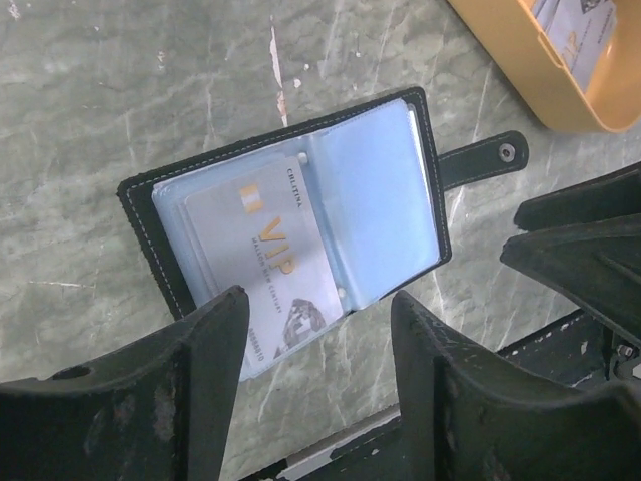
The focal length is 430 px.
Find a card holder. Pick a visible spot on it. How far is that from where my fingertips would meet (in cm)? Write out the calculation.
Where the fingertips would meet: at (318, 294), depth ≈ 14.9 cm
Card holder: at (297, 215), depth ≈ 19.9 cm
Forward = object depth - fingertip depth = 19.9 - 14.9 = 5.0 cm
Right of the fingertips ≈ -1.1 cm
Down from the fingertips ≈ -3.0 cm
Straight-line distance = √(forward² + right² + down²) = √(5.0² + (-1.1)² + (-3.0)²) = 5.9 cm
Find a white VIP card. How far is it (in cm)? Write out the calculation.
Position in the image: (250, 214)
Opposite edges: (218, 285), (322, 245)
Size in the image = √((322 - 218)² + (285 - 245)²) = 111 px
Physical size ≈ 5.2 cm
Depth = focal length · physical size / size in the image = 430 · 5.2 / 111 = 20.1 cm
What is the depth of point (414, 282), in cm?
26.1
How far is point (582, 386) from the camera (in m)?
0.380
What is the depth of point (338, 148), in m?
0.204
